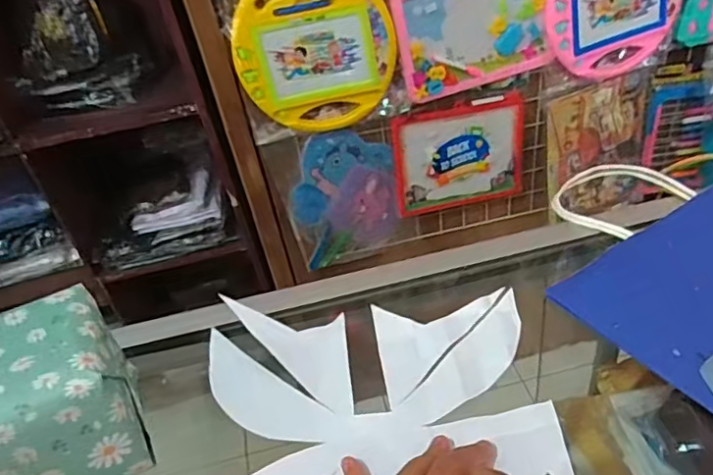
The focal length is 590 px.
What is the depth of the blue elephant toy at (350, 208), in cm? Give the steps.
Endpoints: (327, 132), (327, 266)
Actual span ~ 28.7 cm
Apparent span = 266 - 132 = 134 px
Depth = focal length * actual span / apparent span = 590 * 28.7 / 134 = 126.4 cm
